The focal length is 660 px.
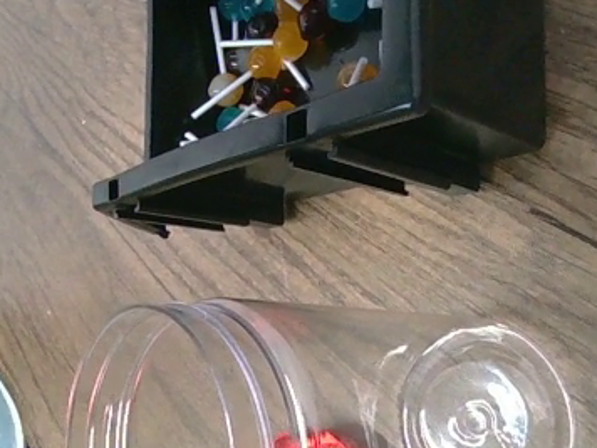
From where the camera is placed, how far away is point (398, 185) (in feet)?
0.670

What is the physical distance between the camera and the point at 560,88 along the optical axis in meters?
0.197

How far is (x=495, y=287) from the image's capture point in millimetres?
202

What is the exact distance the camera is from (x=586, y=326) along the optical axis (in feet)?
0.593

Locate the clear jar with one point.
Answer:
(173, 393)

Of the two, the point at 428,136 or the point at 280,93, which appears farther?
the point at 280,93

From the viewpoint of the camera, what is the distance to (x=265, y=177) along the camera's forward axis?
0.232m

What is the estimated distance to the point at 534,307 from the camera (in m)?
0.192

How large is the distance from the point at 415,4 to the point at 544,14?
85 mm

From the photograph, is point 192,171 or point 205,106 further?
point 205,106

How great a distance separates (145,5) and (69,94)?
0.099m

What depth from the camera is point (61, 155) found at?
0.449 m

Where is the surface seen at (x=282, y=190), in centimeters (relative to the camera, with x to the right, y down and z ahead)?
(-0.6, -1.3, 25.7)

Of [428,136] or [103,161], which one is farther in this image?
[103,161]

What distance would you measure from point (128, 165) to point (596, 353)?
0.279m

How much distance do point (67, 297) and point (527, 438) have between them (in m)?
0.316

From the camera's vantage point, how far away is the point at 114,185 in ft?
0.742

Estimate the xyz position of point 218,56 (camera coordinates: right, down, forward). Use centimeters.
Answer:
(-3.6, -7.5, 30.5)
